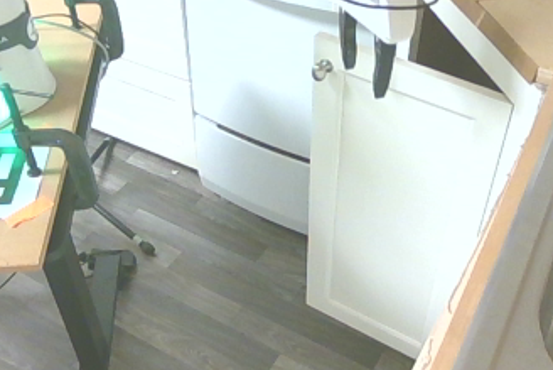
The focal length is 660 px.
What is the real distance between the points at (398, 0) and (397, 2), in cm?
0.3
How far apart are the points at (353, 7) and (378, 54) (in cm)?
7.9
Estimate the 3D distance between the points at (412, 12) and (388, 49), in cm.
7.6
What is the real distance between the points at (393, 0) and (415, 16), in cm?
3.9
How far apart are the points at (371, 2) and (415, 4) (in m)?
0.064
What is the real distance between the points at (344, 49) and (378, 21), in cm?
13.6
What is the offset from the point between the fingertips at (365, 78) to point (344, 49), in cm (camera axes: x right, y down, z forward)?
-2.9, -4.3, 1.7
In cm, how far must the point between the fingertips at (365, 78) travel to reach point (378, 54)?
8.3
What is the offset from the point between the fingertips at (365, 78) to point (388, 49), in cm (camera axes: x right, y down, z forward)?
2.7, -3.4, -7.9
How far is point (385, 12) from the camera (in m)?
0.836
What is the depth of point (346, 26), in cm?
96.3
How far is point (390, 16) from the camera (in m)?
0.820
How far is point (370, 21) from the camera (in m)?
0.877
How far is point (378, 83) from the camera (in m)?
0.918
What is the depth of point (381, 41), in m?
0.874
